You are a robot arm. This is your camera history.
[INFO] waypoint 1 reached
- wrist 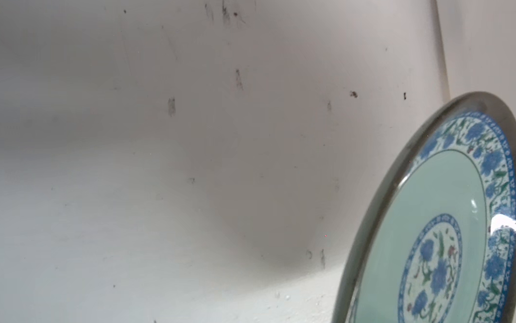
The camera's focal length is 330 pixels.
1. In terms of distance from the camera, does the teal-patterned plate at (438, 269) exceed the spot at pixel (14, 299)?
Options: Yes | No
No
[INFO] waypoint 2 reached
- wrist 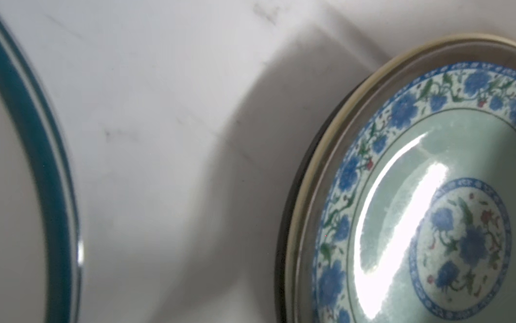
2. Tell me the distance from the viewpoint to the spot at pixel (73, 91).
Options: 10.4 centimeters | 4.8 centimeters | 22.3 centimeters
10.4 centimeters
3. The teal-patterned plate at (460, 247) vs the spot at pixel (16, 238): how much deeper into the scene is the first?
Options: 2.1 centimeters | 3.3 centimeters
3.3 centimeters
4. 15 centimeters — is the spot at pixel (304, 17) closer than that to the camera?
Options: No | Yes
Yes
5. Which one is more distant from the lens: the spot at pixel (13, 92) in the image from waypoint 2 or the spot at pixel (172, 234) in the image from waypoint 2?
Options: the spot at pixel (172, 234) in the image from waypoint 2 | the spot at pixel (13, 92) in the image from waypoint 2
the spot at pixel (172, 234) in the image from waypoint 2
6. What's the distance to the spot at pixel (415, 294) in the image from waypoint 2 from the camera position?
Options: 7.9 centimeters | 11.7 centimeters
11.7 centimeters
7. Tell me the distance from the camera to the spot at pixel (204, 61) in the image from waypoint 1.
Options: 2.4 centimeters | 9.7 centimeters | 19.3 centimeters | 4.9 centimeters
19.3 centimeters
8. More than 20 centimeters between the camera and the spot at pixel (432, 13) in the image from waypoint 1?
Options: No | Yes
Yes
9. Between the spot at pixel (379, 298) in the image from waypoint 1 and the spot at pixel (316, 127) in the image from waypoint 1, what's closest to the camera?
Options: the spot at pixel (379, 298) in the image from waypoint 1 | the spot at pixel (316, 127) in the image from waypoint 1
the spot at pixel (379, 298) in the image from waypoint 1
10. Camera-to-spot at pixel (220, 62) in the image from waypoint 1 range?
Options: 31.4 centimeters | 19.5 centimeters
19.5 centimeters
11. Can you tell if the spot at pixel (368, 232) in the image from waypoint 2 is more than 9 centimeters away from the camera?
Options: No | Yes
Yes
